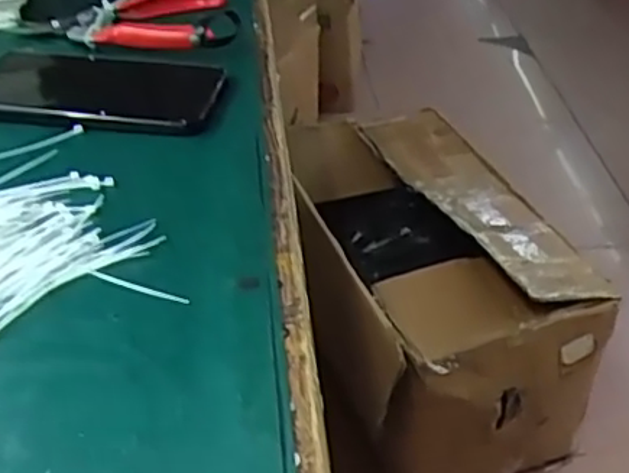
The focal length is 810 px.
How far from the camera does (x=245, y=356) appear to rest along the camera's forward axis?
1.149 feet

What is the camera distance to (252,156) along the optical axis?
469 mm

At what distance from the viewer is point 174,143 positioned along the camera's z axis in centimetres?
48.4

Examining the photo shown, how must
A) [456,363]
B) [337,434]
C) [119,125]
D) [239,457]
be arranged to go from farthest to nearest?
[337,434] → [456,363] → [119,125] → [239,457]

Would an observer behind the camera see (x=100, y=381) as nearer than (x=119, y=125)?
Yes

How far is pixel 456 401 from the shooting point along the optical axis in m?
0.991

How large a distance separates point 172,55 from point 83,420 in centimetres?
30.1

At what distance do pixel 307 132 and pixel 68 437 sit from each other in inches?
39.11

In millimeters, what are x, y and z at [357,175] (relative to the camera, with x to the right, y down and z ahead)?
(72, -100, 1327)

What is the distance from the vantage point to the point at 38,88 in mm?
762

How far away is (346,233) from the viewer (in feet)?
4.491

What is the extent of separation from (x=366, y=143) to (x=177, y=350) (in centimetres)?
98.1

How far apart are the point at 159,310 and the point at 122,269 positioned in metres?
0.037

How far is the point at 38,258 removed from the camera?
0.404 m

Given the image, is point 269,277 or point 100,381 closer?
point 100,381

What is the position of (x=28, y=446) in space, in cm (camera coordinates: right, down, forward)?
(-11.2, 8.2, 32.1)

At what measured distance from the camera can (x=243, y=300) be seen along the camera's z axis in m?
0.379

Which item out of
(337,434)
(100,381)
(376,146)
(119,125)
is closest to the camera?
(100,381)

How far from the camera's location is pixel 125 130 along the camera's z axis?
0.501m

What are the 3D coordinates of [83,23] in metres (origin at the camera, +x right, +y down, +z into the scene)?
(-0.168, -0.154, 0.596)

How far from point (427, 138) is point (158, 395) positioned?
3.533 feet

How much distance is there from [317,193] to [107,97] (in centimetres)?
72.8

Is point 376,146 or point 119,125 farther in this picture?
point 376,146
